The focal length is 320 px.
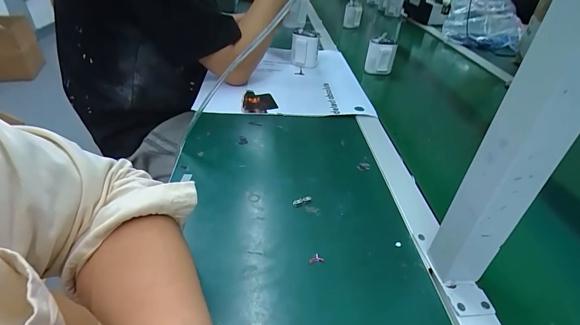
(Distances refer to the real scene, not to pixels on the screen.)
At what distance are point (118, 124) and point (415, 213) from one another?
2.155 feet

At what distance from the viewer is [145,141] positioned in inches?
28.07

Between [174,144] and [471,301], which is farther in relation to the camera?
[174,144]

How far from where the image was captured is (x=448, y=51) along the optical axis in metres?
1.089

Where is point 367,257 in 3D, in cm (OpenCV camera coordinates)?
(8.4, 10.3, 34.8)

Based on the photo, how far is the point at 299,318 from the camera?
11.43 inches

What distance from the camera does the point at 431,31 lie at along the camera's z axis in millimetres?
1250

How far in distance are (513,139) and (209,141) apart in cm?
39.9

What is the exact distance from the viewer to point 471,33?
108.3 cm

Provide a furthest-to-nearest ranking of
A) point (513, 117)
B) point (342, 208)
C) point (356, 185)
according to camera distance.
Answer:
point (356, 185) > point (342, 208) > point (513, 117)

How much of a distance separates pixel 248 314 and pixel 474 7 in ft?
4.180

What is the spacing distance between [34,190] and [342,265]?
0.900 ft

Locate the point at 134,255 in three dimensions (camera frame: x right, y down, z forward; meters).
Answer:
(-0.119, 0.071, 0.247)

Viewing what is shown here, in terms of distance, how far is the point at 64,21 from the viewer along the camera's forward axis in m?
0.673

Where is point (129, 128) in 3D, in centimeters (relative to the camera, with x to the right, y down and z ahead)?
(-36.0, -7.7, 72.4)

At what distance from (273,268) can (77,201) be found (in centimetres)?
18.5

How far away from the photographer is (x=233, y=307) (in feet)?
0.964

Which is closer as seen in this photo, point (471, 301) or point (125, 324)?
point (125, 324)

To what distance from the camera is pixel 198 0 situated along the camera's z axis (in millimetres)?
610

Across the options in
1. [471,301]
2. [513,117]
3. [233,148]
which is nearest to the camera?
[513,117]

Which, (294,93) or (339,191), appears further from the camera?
(294,93)

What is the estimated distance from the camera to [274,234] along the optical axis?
368 mm

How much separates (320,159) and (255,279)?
0.229 m
